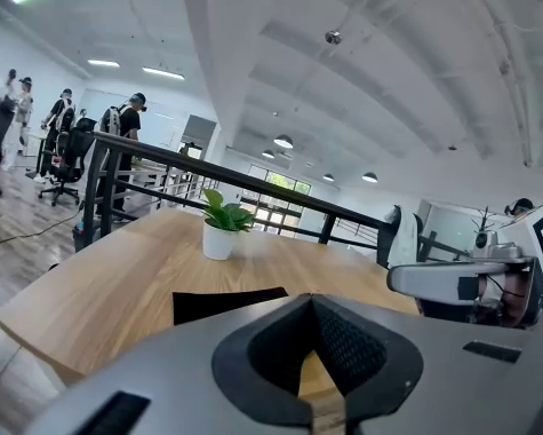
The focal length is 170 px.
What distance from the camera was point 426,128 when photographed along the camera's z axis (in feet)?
8.93

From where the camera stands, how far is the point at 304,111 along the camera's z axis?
13.717 feet

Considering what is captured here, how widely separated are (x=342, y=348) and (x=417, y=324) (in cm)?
3.9

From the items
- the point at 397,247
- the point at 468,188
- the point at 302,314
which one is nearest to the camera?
the point at 302,314

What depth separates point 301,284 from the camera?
0.49 m

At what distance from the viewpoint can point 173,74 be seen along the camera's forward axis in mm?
3326

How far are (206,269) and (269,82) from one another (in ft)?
15.23

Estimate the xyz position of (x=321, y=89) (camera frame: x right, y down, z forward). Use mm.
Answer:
(1020, -2898, 3232)

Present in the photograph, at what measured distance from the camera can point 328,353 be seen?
0.08 m

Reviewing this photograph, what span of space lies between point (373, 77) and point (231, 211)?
361.8cm

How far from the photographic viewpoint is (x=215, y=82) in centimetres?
223.9

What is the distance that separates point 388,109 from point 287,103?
2560 mm

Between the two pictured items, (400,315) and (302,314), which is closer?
(400,315)

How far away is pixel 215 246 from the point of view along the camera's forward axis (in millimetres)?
482

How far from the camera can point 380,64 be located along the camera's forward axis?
188.8 centimetres

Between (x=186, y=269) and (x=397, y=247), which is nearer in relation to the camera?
(x=186, y=269)

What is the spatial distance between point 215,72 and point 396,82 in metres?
3.01

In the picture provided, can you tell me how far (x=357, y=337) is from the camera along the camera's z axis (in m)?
0.06

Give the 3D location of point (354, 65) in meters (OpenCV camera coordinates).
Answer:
(1.341, -2.713, 2.195)

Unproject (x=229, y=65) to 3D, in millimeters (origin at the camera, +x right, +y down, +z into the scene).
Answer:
(-744, -2255, 2125)

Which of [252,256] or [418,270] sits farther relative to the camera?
[252,256]

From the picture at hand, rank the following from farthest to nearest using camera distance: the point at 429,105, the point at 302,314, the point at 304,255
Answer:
1. the point at 429,105
2. the point at 304,255
3. the point at 302,314

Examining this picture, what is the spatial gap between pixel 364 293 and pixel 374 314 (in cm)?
55.2
